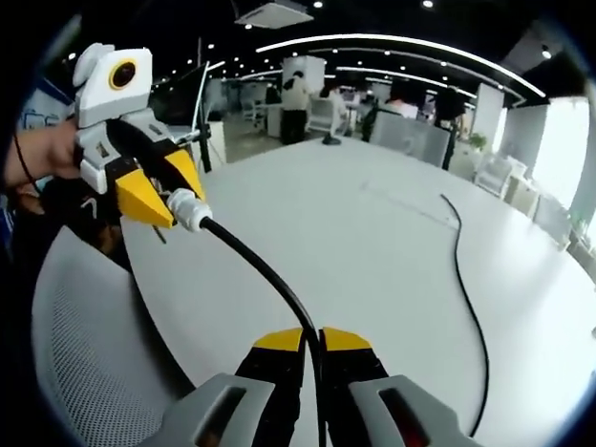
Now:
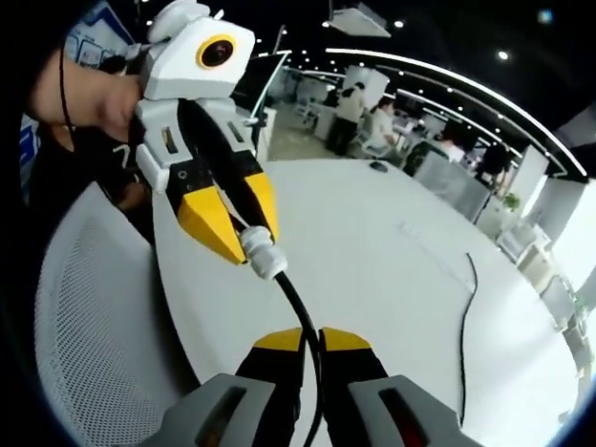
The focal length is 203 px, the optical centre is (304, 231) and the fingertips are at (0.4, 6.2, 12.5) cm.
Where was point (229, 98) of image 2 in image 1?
[147, 108]
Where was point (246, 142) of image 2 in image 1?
[165, 133]
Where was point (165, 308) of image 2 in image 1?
[150, 322]
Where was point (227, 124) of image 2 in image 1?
[148, 126]
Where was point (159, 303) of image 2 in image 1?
[143, 318]
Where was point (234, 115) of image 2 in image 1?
[153, 118]
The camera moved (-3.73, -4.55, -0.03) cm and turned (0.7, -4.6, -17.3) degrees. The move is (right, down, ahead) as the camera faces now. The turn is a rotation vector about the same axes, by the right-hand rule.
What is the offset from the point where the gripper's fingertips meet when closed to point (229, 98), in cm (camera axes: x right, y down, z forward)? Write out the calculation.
Same point in image 1: (147, 108)
Lens distortion: too large to triangulate
Depth ≈ 14.4 cm
Right of the camera ≈ -6.7 cm
Down from the camera ≈ -11.9 cm
From the fingertips = (right, down, depth) - fingertips = (-6.7, -11.9, 14.4) - (0.4, 6.2, 12.5) = (-7.1, -18.1, 1.9) cm
Between the fingers? no
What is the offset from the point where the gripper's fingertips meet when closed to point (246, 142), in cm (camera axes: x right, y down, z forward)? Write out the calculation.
Same point in image 1: (165, 133)
Lens distortion: too large to triangulate
Depth ≈ 13.7 cm
Right of the camera ≈ -4.3 cm
Down from the camera ≈ -6.6 cm
From the fingertips = (right, down, depth) - fingertips = (-4.3, -6.6, 13.7) - (0.4, 6.2, 12.5) = (-4.7, -12.8, 1.2) cm
Between the fingers? no
